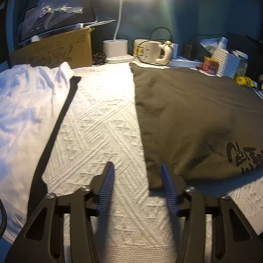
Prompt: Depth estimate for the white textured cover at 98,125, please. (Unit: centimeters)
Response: 16.9 cm.

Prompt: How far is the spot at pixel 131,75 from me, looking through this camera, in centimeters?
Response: 29.2 cm.

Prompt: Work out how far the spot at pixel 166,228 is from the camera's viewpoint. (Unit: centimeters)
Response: 8.6 cm.

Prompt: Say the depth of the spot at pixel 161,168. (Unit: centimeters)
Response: 11.6 cm.

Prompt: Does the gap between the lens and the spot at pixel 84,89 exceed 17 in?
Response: No.

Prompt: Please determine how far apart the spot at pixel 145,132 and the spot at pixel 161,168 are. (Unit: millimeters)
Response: 57 mm.

